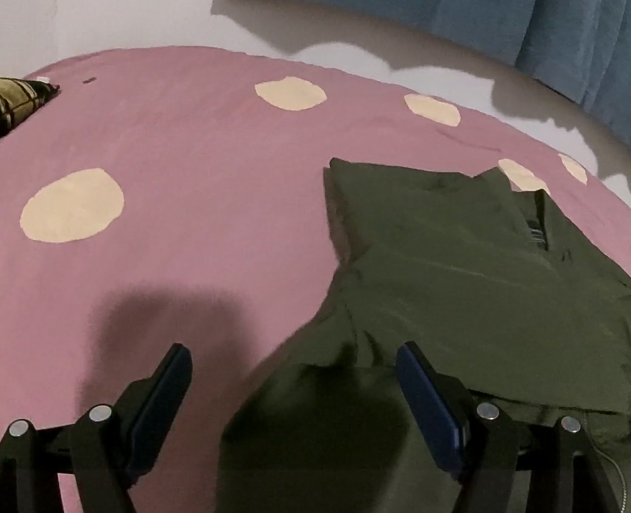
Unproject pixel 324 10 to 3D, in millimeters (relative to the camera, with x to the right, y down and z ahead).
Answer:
(30, -587, 600)

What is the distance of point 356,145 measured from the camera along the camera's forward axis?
1.195 feet

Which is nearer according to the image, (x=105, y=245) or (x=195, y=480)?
(x=195, y=480)

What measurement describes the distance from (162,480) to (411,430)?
0.126m

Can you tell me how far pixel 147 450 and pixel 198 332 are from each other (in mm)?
113

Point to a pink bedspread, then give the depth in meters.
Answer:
[188, 176], 0.270 meters

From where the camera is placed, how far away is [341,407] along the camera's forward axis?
0.148 metres

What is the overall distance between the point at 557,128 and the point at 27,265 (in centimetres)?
115.3

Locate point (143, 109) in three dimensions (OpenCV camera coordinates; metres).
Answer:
(-0.220, -0.193, 0.342)

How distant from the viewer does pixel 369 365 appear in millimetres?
166

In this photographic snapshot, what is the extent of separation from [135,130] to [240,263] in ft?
0.772

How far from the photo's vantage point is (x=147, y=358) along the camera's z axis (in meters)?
0.154

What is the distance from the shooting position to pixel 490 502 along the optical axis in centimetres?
4.1

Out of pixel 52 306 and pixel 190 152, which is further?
pixel 190 152

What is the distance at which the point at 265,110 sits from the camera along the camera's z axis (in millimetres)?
381

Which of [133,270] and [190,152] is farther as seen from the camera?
[190,152]

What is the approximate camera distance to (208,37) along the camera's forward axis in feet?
2.138

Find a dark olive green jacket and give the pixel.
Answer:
[474,280]

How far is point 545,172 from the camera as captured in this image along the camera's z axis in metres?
0.472
